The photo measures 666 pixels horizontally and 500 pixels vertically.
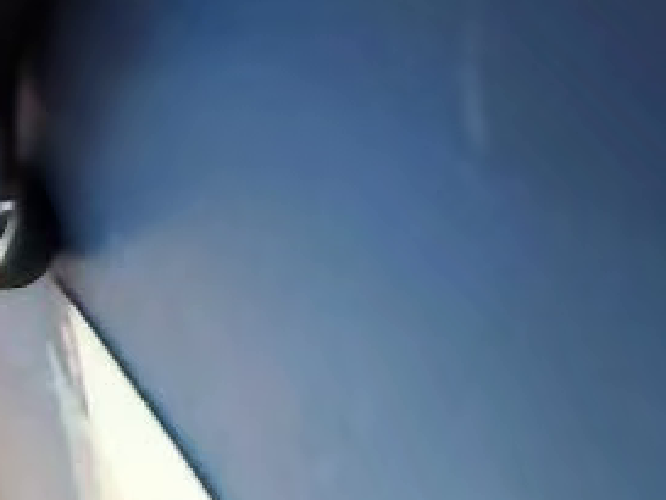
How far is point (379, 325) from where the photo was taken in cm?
6.1

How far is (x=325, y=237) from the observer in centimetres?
6.3

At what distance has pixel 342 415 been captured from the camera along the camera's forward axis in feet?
0.224

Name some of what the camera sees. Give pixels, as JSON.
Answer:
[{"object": "folder", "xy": [628, 252]}]

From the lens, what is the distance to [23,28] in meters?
0.084

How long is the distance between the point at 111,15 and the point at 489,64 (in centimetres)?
4.6

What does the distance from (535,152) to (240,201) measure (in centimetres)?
3.3

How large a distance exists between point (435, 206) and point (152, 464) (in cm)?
6.8

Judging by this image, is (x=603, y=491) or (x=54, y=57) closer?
(x=603, y=491)

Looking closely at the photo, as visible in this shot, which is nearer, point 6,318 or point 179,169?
point 179,169

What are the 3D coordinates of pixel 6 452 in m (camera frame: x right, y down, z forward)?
(-0.066, 0.041, 0.160)

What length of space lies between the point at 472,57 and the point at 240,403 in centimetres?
4.9

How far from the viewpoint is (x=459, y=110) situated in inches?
1.92

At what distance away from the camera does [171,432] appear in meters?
0.097

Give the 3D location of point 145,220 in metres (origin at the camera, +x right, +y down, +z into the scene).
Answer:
(-0.021, -0.003, 0.087)

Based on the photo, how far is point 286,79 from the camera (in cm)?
6.0

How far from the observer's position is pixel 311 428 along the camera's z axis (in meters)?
0.073

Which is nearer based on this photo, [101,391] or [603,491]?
[603,491]
